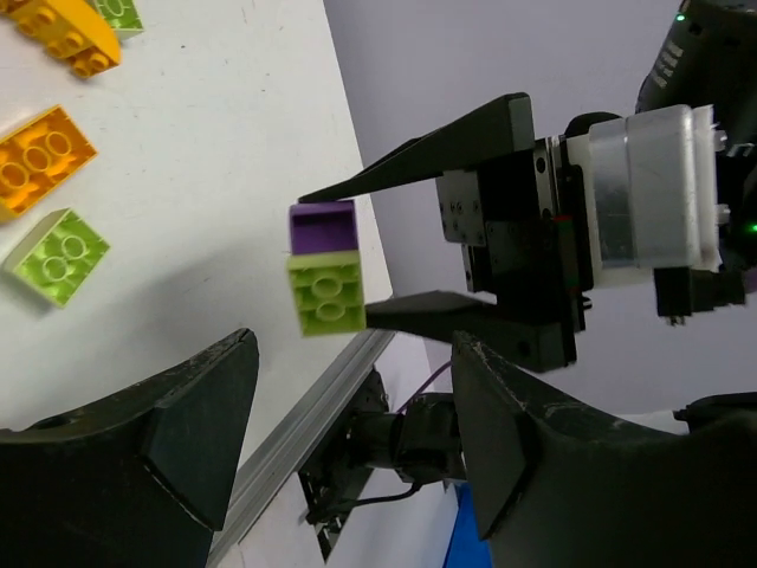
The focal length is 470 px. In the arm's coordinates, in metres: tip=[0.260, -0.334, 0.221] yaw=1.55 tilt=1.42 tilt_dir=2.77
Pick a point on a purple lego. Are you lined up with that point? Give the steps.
Purple lego: at (322, 227)
Spot straight below the gripper: left of the picture
Gap right in the picture ≈ 0.046 m
Gap up in the picture ≈ 0.067 m
Picture right, in the arm's axes = (cos(yaw), sin(yaw)) = (cos(1.55), sin(1.55)) = (0.021, 1.000)
Picture up, in the arm's axes = (-sin(yaw), cos(yaw)) = (-1.000, 0.021)
Move = gap right × picture right + gap up × picture up = 0.046 × (0.021, 1.000) + 0.067 × (-1.000, 0.021) = (-0.066, 0.047) m
Target = tip + move = (0.260, -0.334) + (-0.066, 0.047) = (0.194, -0.287) m
Distance to move = √((-0.066)² + 0.047²) = 0.081 m
Lined up (within 0.02 m)? 0.081 ≥ 0.02, so no
